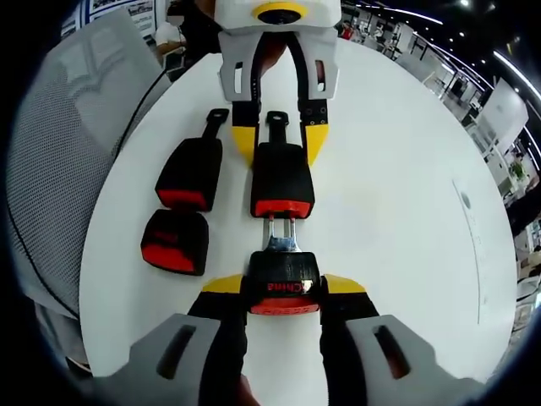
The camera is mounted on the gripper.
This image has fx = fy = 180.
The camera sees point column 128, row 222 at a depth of 14 centimetres.
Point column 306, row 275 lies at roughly 12 centimetres from the camera.
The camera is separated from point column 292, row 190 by 14 centimetres.
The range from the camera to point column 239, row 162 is 19 centimetres.
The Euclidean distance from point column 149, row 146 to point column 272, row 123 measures 17 centimetres.
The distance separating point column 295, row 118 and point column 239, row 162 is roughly 11 centimetres.
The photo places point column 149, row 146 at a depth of 19 centimetres.
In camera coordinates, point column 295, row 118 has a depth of 23 centimetres.
